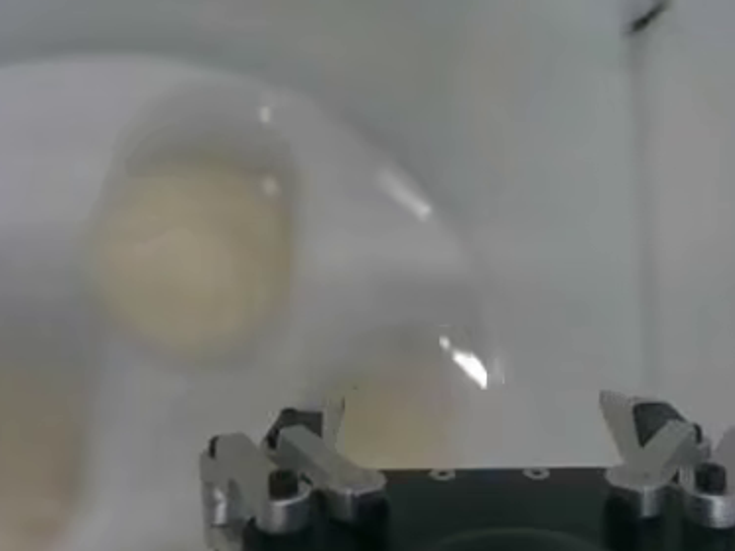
### Which is nearest the camera out of the surface at (x=509, y=463) and the surface at (x=237, y=89)?
The surface at (x=237, y=89).

### If you stretched a string from the surface at (x=509, y=463) straight to the surface at (x=196, y=203), how long would it be?
0.209 m.

### Find the depth of the surface at (x=205, y=69).
0.274 m.

### Estimate the distance that separates the surface at (x=237, y=89) and the surface at (x=127, y=256).
0.083 m.

### The surface at (x=334, y=363) is how far from the surface at (x=205, y=69)?
0.140 m.

